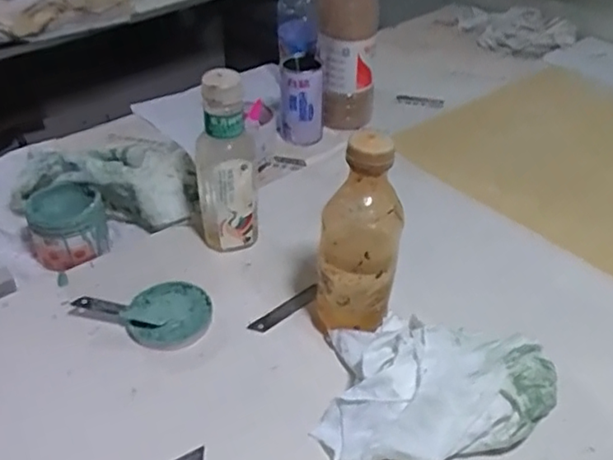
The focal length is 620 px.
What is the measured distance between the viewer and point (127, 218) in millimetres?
778

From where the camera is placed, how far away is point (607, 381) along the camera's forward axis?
0.585 metres

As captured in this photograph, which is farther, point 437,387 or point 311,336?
point 311,336

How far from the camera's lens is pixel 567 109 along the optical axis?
3.287 feet

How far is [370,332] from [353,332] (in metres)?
0.017

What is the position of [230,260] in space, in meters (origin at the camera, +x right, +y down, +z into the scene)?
(-0.087, 0.034, 0.710)

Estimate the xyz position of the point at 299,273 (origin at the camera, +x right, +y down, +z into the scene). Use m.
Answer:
(-0.008, 0.047, 0.676)

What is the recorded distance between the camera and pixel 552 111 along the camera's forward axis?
0.996m

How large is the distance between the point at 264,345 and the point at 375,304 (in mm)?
117

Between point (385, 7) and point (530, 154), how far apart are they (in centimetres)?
69.5

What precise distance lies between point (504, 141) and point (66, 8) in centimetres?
97.5

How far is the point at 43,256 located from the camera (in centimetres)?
73.6

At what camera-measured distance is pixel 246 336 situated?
61.5cm

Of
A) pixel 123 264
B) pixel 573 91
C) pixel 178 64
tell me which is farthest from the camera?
pixel 178 64

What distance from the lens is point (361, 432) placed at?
50.9 centimetres

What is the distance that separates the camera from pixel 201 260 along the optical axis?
2.323ft

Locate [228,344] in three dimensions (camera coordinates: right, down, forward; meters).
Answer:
(-0.076, 0.111, 0.608)

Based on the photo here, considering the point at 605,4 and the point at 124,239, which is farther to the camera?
the point at 605,4

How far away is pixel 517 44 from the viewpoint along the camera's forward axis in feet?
3.924

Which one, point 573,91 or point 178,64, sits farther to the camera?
point 178,64

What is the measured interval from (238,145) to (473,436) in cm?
35.1

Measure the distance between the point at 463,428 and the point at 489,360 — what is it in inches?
2.89

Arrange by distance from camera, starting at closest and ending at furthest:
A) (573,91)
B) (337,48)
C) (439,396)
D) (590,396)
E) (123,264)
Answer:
(439,396) < (590,396) < (123,264) < (337,48) < (573,91)
